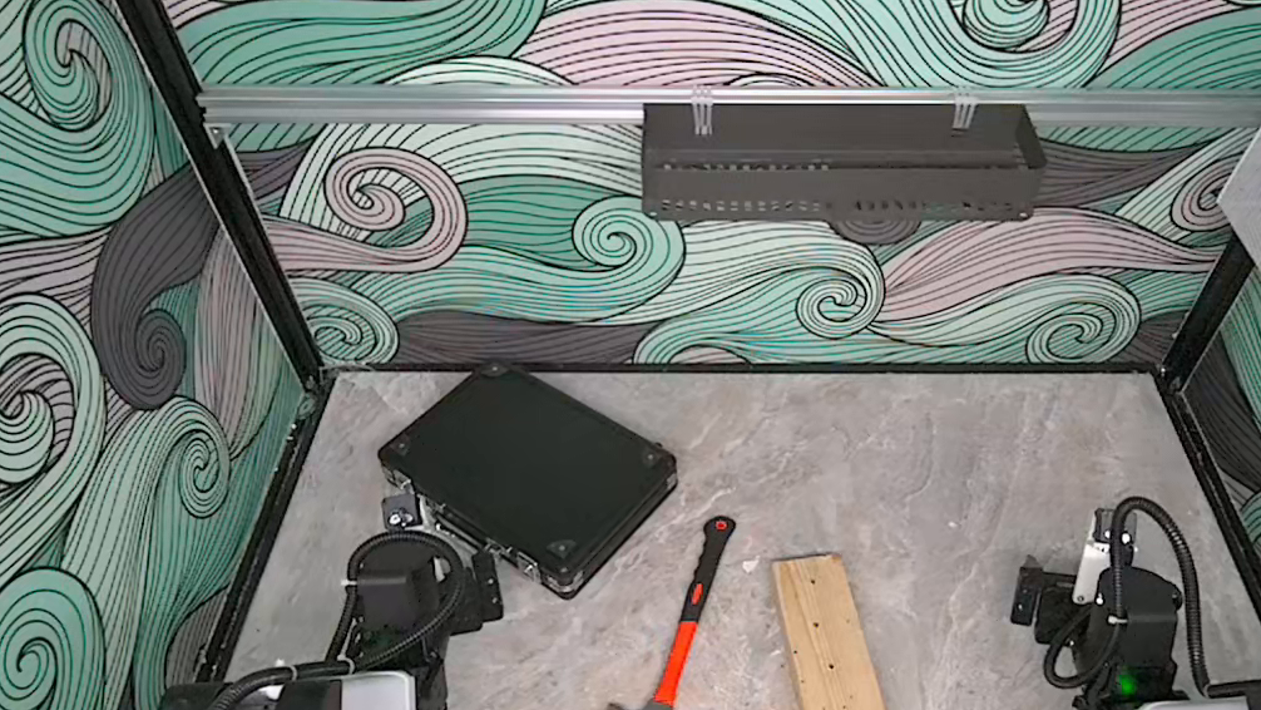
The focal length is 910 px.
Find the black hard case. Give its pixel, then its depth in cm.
(507, 457), 105.9 cm
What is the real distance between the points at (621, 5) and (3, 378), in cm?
64.4
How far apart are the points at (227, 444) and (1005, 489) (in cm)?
93.1
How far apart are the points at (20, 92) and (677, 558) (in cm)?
73.8
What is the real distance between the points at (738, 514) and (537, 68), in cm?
53.9
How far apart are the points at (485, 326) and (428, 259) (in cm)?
12.9
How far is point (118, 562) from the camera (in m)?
0.878
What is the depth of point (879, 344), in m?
1.253
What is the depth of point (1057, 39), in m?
0.931
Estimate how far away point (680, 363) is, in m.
1.271
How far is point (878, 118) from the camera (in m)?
0.963
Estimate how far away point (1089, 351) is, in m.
1.273
